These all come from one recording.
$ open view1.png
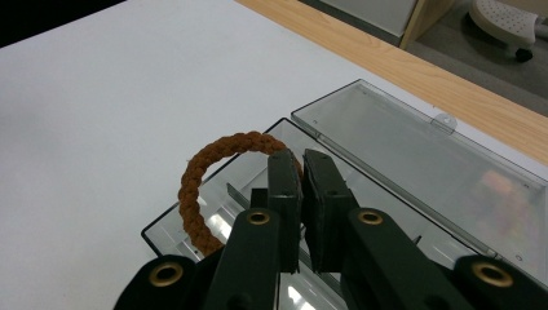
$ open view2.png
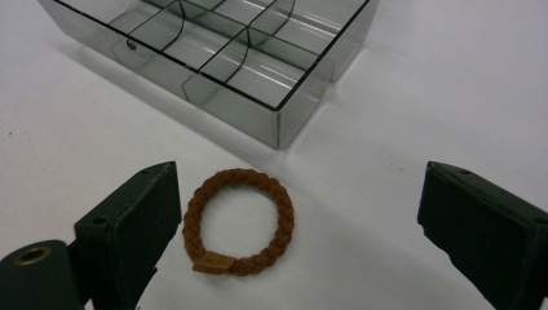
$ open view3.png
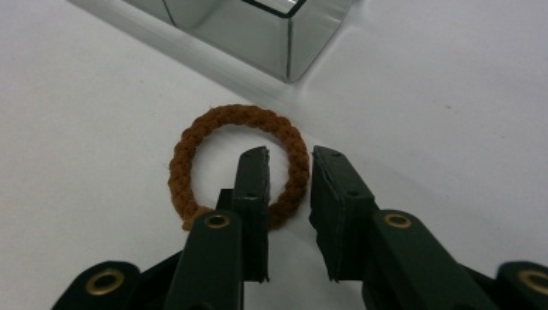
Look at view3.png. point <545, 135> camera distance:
12.4 cm.
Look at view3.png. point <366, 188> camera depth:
7.5 cm.
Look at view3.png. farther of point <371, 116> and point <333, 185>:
Point <371, 116>.
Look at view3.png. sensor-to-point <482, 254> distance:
10.7 cm.
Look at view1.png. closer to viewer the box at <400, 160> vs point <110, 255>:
Point <110, 255>.
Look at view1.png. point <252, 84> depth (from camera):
29.4 cm.
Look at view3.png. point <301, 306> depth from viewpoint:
10.2 cm.
